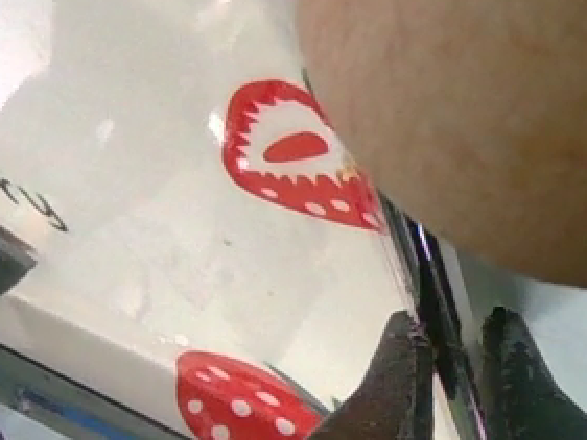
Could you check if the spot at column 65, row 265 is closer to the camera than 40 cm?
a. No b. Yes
b.

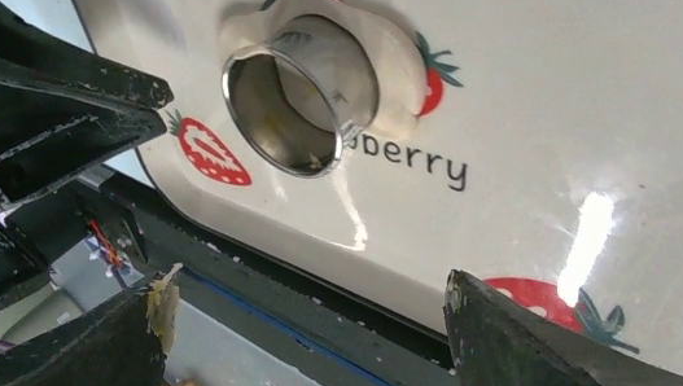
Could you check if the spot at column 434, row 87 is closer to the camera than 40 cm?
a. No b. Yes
b.

